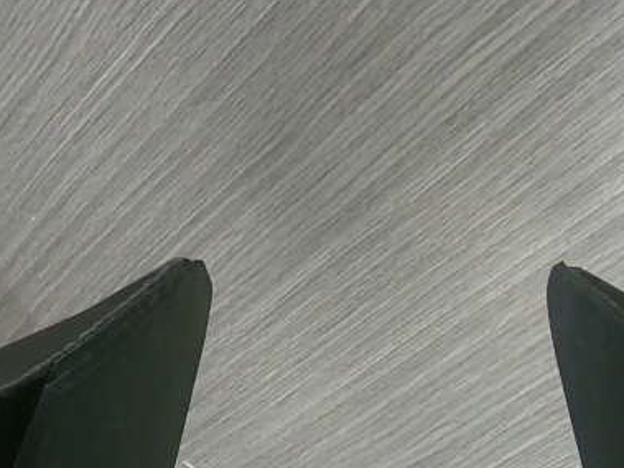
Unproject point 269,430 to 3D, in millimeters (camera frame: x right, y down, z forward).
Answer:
(-19, 93, 318)

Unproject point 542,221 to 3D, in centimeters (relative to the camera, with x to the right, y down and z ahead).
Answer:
(8.6, -0.4, 23.3)

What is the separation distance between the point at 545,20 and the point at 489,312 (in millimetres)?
114

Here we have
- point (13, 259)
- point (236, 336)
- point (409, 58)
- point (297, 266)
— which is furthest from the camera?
point (13, 259)

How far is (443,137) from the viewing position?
23.5 centimetres

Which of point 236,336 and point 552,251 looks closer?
point 552,251

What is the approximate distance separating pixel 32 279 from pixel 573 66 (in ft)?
0.89

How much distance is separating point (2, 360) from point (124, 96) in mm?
204

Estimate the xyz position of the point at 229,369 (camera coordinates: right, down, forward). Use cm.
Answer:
(-3.8, 6.3, 31.3)

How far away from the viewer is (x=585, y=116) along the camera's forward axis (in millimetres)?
214

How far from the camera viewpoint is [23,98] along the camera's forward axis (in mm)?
300

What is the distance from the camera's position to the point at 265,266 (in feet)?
0.94

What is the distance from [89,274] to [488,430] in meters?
0.20

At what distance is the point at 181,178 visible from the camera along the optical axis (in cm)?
28.5

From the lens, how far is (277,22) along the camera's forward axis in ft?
0.80

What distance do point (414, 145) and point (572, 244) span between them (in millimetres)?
70

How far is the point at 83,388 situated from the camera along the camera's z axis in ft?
0.30

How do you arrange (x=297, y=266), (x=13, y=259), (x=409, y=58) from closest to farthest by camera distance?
(x=409, y=58), (x=297, y=266), (x=13, y=259)

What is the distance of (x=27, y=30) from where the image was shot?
11.28 inches

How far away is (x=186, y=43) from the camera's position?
0.26 m

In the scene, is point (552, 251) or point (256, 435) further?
point (256, 435)

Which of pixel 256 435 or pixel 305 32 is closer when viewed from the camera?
pixel 305 32

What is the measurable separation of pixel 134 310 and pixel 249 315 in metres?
0.19
